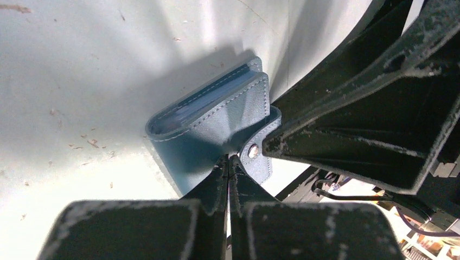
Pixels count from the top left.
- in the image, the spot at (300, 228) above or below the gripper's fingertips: below
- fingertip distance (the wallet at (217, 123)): 3.4 cm
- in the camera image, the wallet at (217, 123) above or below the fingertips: above
